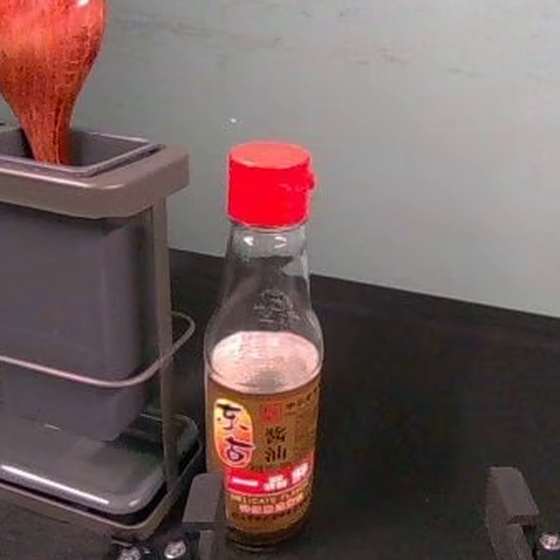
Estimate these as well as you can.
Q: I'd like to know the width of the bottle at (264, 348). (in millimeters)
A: 45 mm.
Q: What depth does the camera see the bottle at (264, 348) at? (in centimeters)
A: 23.8 cm.
